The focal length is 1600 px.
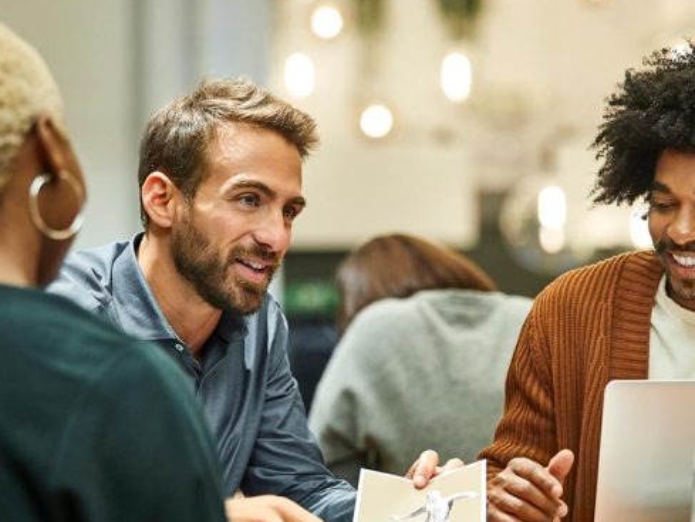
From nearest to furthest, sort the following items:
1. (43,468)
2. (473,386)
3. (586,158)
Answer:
(43,468) < (473,386) < (586,158)

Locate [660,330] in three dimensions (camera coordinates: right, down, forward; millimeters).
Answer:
(575, 128, 2935)

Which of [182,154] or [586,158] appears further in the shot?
[586,158]

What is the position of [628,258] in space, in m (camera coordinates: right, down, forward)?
(0.53, -0.01, 3.01)

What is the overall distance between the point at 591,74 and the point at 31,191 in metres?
7.00

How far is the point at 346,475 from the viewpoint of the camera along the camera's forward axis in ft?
14.3

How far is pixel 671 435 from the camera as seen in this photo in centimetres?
236

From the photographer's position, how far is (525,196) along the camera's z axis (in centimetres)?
787

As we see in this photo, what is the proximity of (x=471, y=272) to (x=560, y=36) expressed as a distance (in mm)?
4450

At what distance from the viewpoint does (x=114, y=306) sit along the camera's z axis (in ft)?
9.17

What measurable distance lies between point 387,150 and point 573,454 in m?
5.56

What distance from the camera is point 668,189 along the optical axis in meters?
2.88

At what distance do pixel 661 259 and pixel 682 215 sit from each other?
0.10 meters

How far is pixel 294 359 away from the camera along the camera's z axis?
216 inches

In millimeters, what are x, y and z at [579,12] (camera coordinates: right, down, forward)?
(1255, -1348, 8642)

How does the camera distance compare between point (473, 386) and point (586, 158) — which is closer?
point (473, 386)

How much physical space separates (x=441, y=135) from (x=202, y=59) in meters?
3.45

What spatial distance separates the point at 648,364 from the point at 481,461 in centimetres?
48

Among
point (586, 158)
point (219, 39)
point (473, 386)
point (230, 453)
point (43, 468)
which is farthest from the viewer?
point (586, 158)

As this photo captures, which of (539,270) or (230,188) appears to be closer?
(230,188)

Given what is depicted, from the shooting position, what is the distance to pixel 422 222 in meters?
8.39

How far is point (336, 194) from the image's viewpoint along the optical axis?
835cm

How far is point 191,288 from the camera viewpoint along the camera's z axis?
285cm
